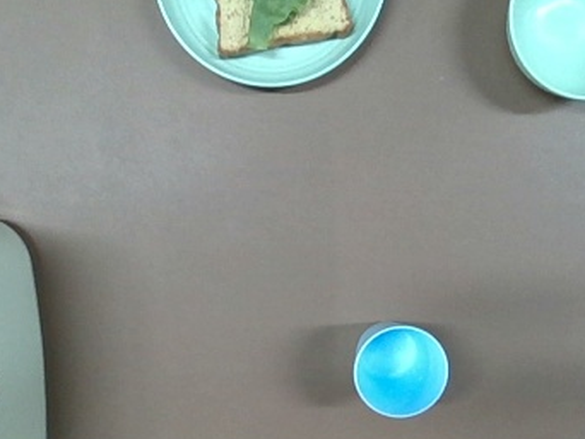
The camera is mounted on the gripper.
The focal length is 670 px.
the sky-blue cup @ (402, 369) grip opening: 8cm
